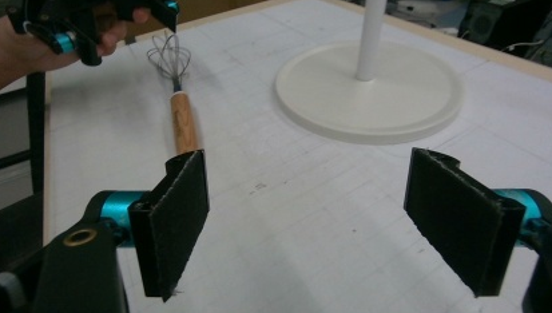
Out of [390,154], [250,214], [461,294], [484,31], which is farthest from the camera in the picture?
[484,31]

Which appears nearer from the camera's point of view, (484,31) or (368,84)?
(368,84)

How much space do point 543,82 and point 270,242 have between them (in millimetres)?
352

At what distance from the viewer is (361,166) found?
0.251 metres

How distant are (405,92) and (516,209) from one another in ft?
0.882

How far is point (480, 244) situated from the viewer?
0.072 metres

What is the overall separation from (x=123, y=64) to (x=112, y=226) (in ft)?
1.499

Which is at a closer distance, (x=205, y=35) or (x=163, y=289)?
(x=163, y=289)

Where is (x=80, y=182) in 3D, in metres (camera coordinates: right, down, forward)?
(-0.181, 0.024, 0.268)

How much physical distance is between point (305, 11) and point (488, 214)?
558mm

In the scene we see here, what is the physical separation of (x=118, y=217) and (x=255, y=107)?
10.60 inches

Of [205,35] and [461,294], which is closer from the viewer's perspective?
[461,294]

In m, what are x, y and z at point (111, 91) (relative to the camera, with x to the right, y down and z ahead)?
(-0.222, -0.088, 0.390)

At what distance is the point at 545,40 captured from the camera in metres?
1.322

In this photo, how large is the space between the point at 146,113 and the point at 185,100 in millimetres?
63

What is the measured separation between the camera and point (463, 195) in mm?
78

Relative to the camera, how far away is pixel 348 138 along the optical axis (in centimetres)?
27.3

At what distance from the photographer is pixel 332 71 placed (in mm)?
357

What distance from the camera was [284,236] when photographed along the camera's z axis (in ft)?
0.685

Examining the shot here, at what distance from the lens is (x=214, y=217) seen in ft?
0.741

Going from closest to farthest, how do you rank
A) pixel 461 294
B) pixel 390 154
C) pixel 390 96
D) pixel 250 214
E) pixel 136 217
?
pixel 136 217 < pixel 461 294 < pixel 250 214 < pixel 390 154 < pixel 390 96

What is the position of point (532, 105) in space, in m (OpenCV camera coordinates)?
(0.260, -0.052, 0.292)

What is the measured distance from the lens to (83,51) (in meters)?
0.254
